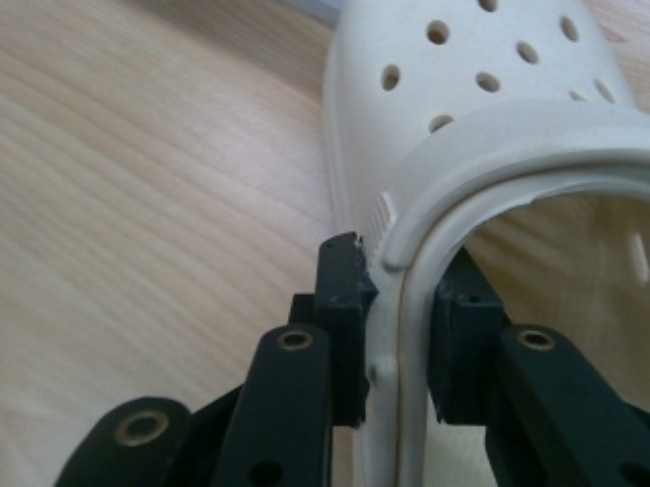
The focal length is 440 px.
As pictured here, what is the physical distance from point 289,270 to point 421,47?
0.329 ft

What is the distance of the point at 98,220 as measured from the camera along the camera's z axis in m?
0.21

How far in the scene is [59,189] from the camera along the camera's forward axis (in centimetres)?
21.7

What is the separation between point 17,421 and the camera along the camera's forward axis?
18.6cm

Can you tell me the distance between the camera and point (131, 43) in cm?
23.9

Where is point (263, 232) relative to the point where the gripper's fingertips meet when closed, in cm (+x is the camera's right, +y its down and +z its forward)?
(-4.2, -1.1, 8.3)

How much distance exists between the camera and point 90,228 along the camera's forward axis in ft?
0.68

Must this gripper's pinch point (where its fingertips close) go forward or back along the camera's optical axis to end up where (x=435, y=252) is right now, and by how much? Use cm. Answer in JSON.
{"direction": "back", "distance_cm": 3.0}

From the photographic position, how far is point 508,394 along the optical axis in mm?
65

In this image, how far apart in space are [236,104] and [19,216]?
0.380ft

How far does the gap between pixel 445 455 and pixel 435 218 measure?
0.367 feet

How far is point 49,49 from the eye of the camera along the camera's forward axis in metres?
0.25

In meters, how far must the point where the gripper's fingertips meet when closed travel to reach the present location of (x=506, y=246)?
0.09

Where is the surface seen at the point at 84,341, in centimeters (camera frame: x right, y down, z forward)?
(-10.2, 4.2, 19.2)

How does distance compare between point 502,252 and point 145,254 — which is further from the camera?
point 145,254

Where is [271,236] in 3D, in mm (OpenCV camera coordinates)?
(-23, -3, 193)

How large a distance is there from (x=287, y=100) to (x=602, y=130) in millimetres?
162

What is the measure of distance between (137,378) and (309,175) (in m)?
0.11

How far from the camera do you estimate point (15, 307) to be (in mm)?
202

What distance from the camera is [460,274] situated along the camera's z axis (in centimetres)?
8.3

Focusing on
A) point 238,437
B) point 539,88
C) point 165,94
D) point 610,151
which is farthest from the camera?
point 165,94

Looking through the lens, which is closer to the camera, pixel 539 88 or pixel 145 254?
pixel 539 88

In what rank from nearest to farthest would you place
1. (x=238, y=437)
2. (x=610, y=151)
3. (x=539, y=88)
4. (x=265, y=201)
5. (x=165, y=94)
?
1. (x=238, y=437)
2. (x=610, y=151)
3. (x=539, y=88)
4. (x=265, y=201)
5. (x=165, y=94)

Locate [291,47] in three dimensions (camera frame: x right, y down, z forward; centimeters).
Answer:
(-1.6, -9.9, 22.3)

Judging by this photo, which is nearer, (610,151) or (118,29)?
(610,151)

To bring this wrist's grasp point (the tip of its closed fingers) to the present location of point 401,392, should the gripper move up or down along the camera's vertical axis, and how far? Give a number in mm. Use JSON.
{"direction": "down", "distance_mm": 23}
